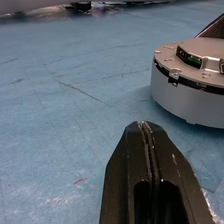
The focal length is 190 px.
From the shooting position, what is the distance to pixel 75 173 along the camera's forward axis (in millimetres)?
107

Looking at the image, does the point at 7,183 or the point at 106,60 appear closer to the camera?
the point at 7,183

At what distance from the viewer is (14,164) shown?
0.116 m

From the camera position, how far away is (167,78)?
0.395 ft

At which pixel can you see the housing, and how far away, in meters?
(209, 100), 0.107 meters

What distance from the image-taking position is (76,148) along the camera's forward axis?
0.402 feet

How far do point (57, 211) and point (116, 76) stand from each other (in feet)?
0.471

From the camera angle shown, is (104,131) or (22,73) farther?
(22,73)

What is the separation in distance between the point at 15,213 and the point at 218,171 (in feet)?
0.360

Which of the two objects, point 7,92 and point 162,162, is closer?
point 162,162

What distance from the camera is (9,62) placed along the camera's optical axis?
24.7 cm

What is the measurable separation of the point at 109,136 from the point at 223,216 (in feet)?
0.257

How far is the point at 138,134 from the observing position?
83 millimetres

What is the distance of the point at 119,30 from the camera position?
0.347m

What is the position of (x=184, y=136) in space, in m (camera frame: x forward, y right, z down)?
(0.124, 0.050, 0.017)

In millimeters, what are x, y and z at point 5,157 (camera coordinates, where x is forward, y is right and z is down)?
(120, -67, 29)

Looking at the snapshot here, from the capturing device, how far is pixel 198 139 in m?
0.121

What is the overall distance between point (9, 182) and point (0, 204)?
1.3 centimetres
